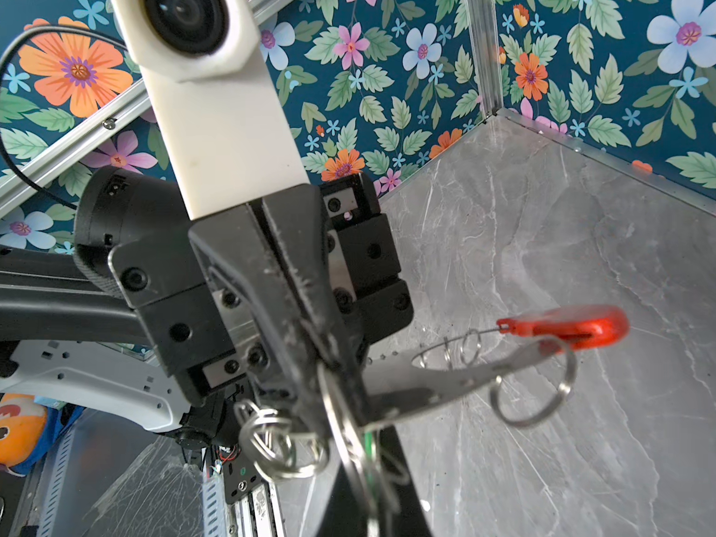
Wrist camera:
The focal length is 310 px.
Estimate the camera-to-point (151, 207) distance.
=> Roughly 6.9 inches.
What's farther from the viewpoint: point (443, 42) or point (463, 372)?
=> Point (443, 42) is the farther one.
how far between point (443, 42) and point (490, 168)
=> Around 10.3 inches.
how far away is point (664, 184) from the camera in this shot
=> About 17.8 inches.
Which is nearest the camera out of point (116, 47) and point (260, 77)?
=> Closer: point (260, 77)
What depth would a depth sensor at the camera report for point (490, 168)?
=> 24.3 inches.
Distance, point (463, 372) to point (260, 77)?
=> Approximately 4.5 inches.
